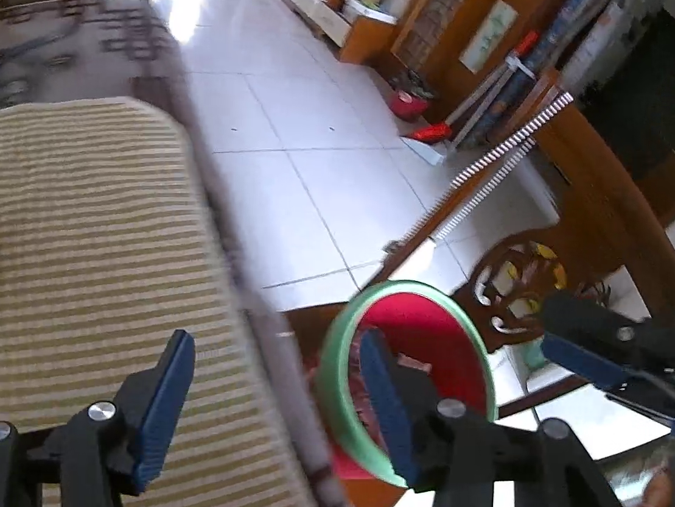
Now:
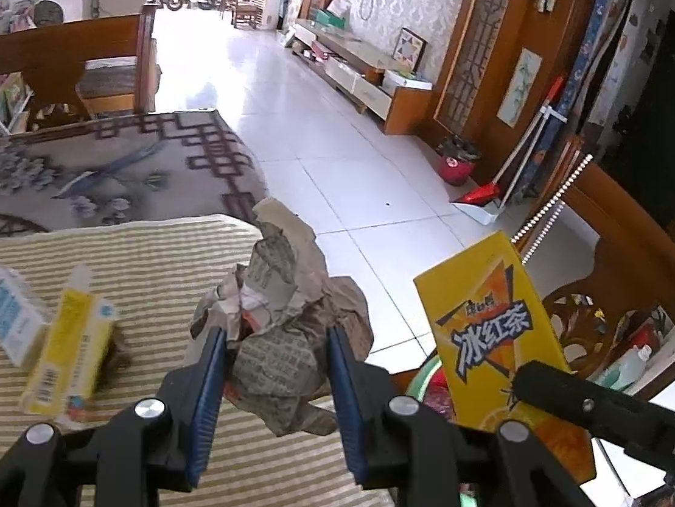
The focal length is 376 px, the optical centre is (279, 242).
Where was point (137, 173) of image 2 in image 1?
[42, 56]
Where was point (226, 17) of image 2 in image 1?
out of view
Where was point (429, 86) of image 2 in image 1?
[392, 20]
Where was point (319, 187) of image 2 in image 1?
[261, 104]
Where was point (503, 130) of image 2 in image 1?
[463, 74]
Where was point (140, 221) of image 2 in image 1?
[30, 103]
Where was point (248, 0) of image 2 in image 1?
out of view
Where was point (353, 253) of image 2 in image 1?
[289, 175]
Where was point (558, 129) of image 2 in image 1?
[523, 84]
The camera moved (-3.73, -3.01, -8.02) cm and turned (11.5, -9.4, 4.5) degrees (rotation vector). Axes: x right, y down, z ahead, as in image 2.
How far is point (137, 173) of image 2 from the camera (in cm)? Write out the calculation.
Match in image 1: (42, 56)
Lens distortion: too large to triangulate
Depth ~ 52.0 cm
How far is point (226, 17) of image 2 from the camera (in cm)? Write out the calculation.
Match in image 1: out of view, so can't triangulate
Depth ~ 447.3 cm
